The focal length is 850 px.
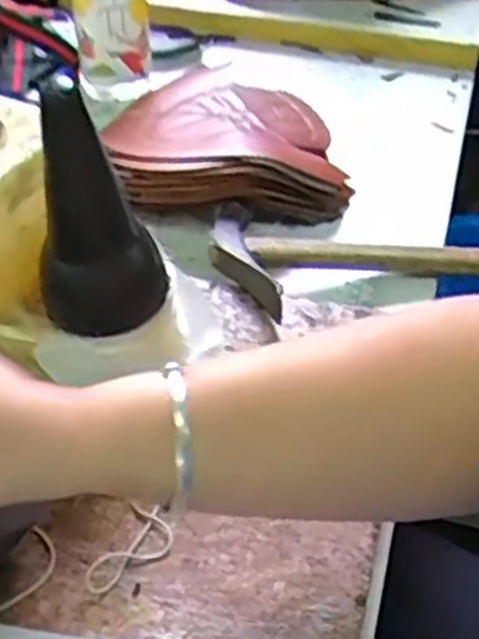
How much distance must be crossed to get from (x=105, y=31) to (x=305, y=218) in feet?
0.827

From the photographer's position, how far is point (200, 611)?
40.4 centimetres

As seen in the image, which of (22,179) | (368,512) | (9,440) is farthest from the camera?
(22,179)

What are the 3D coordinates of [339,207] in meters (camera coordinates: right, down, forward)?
(0.076, -0.084, 0.664)

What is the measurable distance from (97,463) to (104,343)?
0.478 ft

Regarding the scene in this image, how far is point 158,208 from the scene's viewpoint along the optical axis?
64.9cm

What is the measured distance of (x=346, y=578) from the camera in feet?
1.367

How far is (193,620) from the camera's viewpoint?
400 millimetres

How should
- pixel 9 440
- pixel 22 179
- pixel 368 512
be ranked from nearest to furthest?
1. pixel 9 440
2. pixel 368 512
3. pixel 22 179

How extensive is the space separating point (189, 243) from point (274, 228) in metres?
0.066

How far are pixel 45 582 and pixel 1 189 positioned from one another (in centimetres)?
20.5

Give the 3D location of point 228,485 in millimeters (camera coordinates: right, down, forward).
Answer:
(-5, 71, 358)

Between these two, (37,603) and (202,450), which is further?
(37,603)

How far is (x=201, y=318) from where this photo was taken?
53.1 cm

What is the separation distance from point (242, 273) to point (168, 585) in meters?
0.225

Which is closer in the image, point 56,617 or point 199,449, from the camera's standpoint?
point 199,449

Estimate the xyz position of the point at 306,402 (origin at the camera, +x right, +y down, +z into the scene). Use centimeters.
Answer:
(2.8, 3.4, 34.9)

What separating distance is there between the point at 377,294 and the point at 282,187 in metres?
0.103

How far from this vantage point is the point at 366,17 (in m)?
0.839

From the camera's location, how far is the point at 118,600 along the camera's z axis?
406mm

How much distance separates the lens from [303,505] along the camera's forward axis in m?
0.364

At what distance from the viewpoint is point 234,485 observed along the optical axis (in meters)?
0.358

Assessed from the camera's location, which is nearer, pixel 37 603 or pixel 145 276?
pixel 37 603
